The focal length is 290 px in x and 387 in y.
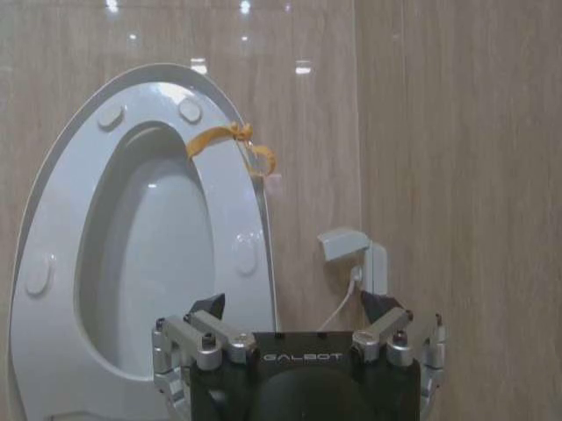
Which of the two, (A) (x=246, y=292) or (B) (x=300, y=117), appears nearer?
(A) (x=246, y=292)

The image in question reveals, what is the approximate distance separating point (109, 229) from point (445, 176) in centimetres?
53.7

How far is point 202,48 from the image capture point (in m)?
0.751

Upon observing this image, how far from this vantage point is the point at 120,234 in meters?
0.471

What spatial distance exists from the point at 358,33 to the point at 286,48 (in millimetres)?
201

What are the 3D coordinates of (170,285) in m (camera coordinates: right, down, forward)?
(-0.191, 0.092, 0.481)

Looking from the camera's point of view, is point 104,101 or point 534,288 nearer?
point 534,288

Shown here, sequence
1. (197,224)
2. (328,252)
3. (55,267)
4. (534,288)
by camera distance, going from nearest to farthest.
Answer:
(534,288)
(55,267)
(197,224)
(328,252)

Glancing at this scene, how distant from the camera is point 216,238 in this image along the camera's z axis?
420 millimetres

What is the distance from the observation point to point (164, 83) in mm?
484

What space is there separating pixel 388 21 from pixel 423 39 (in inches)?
5.91

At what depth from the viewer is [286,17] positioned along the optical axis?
2.553 feet

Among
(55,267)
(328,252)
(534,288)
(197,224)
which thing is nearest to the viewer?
(534,288)

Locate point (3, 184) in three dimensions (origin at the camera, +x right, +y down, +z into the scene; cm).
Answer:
(-65.9, -5.0, 66.4)

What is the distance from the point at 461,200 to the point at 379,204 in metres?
0.275

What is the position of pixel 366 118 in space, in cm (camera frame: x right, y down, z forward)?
(22.1, -18.7, 74.4)

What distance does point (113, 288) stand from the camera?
0.454m

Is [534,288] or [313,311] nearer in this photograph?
[534,288]

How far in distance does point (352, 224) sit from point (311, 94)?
292mm

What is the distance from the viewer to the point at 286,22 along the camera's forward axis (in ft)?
2.552

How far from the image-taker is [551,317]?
280mm

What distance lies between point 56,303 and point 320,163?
0.601 m

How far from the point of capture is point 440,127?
446mm
